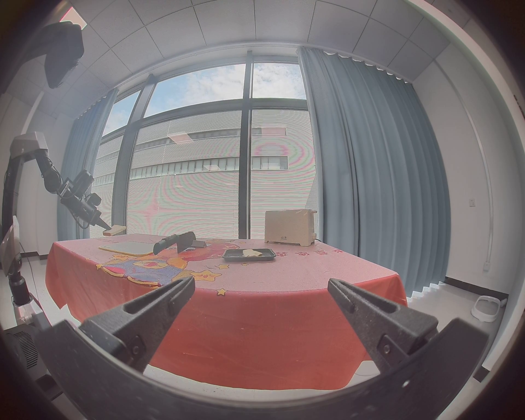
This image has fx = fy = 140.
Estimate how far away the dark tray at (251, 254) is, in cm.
43.3
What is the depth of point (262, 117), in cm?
116.8
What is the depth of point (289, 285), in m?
0.243
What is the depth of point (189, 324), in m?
0.198
